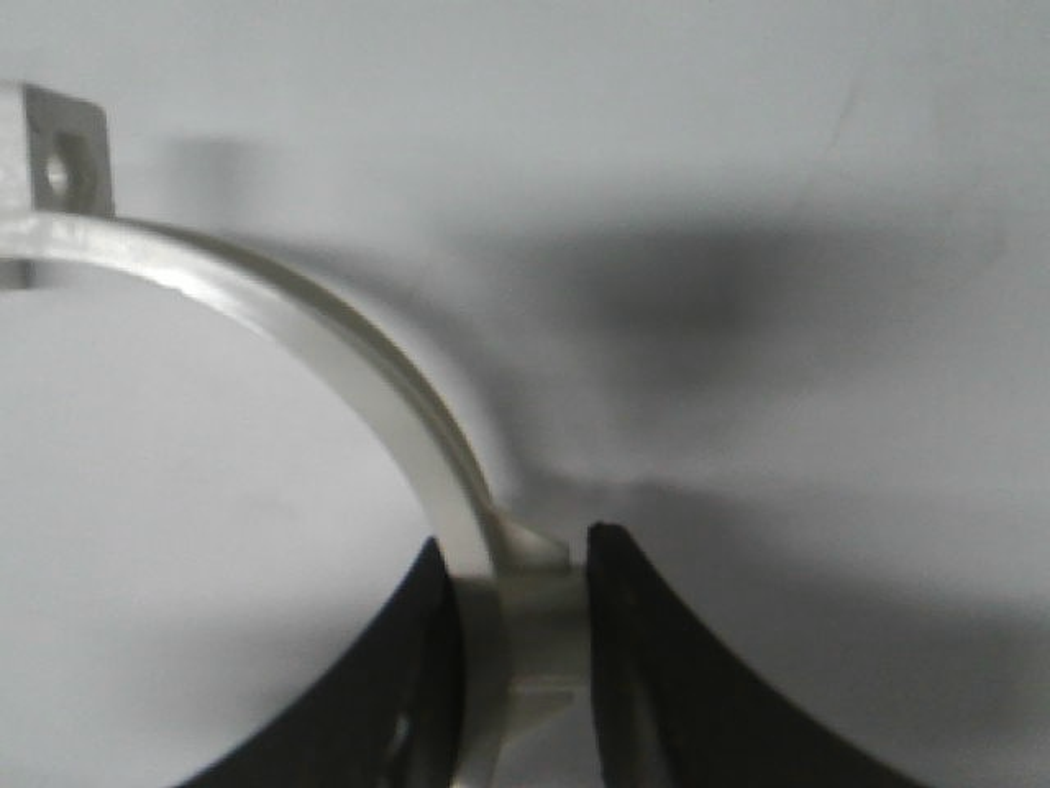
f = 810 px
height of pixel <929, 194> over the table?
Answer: about 0.0 cm
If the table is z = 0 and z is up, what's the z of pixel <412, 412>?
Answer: about 4.9 cm
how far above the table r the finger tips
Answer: about 3.6 cm
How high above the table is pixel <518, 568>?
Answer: about 4.5 cm
